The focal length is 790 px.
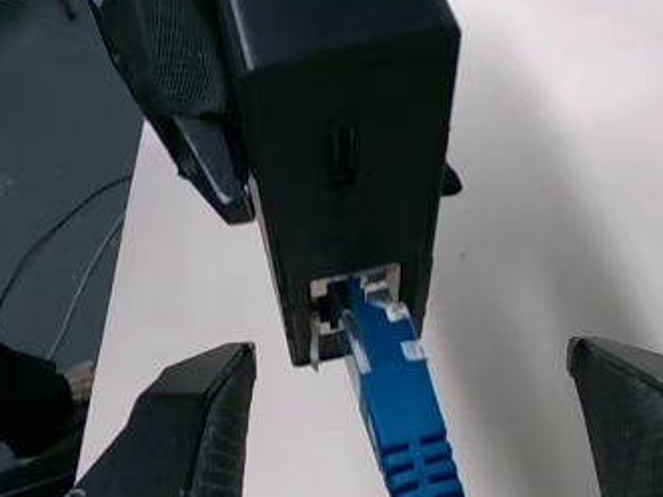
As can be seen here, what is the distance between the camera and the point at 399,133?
88mm

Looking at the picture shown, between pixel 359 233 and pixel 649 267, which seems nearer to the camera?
pixel 359 233

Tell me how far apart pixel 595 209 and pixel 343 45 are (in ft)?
0.635

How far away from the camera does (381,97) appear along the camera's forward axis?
0.275 ft

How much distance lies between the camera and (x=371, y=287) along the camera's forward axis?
11.0cm

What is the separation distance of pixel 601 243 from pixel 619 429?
0.165 m

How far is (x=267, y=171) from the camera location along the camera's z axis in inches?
3.48

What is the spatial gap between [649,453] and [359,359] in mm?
39

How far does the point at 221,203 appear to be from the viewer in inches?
4.00

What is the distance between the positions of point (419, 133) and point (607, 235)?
0.174 meters

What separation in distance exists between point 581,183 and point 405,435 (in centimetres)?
18.4

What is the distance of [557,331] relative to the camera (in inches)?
9.14

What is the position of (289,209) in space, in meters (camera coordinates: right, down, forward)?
(-0.005, -0.005, 0.095)

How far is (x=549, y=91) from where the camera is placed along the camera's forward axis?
0.291 meters

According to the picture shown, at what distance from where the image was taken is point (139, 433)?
0.074 m

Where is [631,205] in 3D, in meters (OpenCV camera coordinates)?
(0.094, -0.013, 0.249)

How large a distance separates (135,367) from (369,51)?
0.227m

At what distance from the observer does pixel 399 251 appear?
0.105 m

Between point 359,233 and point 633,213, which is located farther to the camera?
point 633,213

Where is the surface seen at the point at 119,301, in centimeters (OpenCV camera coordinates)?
(-8.3, 2.1, 30.9)
